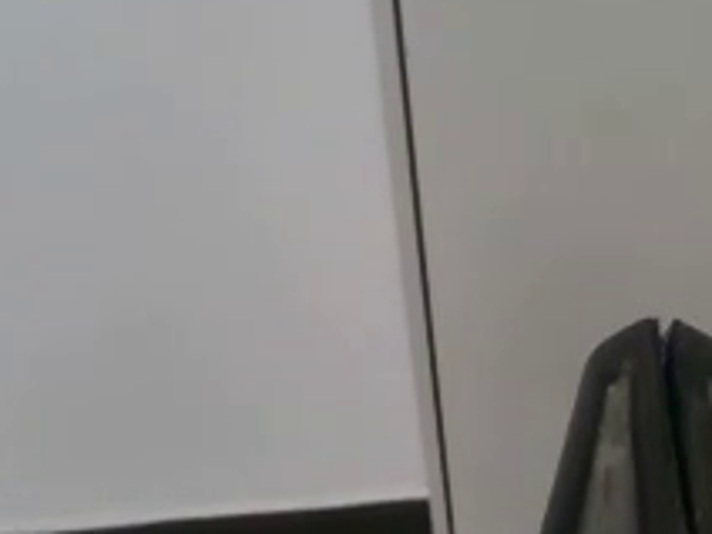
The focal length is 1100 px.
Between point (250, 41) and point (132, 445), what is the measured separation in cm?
33.8

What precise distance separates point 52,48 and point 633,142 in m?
0.397

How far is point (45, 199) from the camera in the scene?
0.770 metres

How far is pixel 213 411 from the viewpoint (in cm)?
86.0

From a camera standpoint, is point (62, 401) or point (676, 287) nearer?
point (676, 287)

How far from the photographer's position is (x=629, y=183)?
0.462 metres

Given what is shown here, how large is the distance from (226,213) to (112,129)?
86mm

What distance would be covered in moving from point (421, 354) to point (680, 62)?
0.170 metres

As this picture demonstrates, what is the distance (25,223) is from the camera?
779 millimetres

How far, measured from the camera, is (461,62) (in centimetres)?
43.1

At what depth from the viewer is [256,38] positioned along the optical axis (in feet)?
2.317

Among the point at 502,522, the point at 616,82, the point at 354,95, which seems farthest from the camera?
the point at 354,95

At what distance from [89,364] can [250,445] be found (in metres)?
0.132

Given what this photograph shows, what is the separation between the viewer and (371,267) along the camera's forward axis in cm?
78.8

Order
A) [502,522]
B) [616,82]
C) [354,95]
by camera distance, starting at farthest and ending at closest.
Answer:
[354,95] → [502,522] → [616,82]

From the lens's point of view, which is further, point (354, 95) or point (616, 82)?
point (354, 95)

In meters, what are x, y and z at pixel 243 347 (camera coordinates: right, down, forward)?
(-0.078, 0.060, 0.829)

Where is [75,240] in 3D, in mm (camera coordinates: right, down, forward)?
(-179, -15, 784)

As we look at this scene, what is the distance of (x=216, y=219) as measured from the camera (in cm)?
77.3

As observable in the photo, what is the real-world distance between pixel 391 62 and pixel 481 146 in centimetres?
5.2

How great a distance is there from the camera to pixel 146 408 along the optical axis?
2.816 feet

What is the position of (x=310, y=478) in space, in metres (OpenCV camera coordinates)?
(-0.034, 0.170, 0.896)
